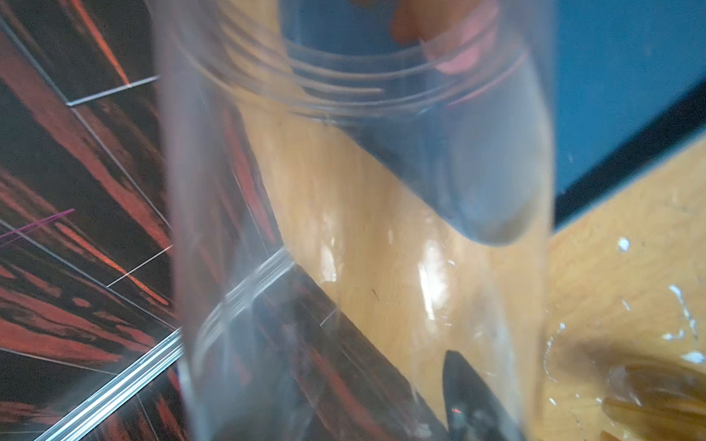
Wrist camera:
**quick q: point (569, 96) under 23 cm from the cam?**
yes

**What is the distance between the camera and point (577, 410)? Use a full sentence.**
The range from the camera to point (577, 410) is 19.8 cm.

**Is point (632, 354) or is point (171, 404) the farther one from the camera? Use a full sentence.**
Between point (632, 354) and point (171, 404), the one lying at greater depth is point (171, 404).

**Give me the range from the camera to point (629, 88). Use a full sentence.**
From the lens, point (629, 88) is about 8.5 cm away.

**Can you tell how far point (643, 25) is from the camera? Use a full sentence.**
Measured from the camera, point (643, 25) is 7.6 cm away.

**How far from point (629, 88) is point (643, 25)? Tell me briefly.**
Straight-line distance, point (643, 25) to point (629, 88): 1.8 cm.

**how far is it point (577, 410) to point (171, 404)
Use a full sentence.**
From point (577, 410) to point (171, 404) it is 69.3 cm.

